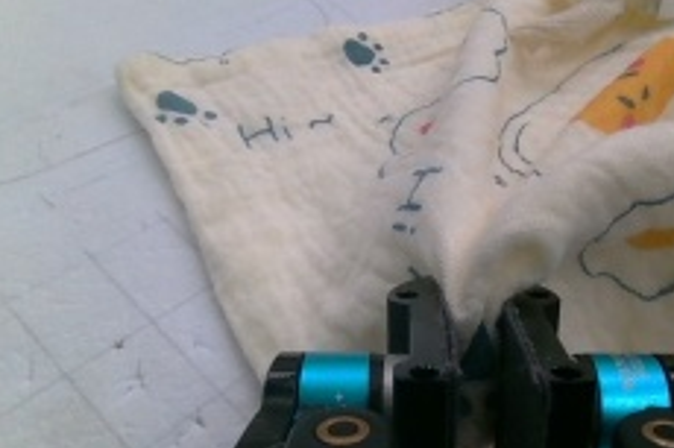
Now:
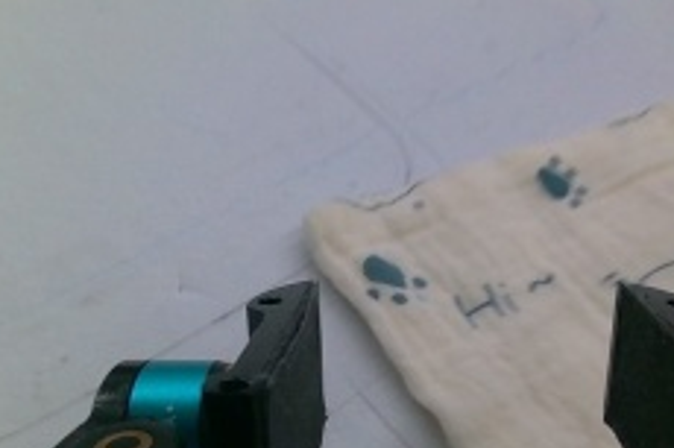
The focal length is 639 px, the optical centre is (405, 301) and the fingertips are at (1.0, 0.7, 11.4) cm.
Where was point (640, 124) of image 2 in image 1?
[448, 16]
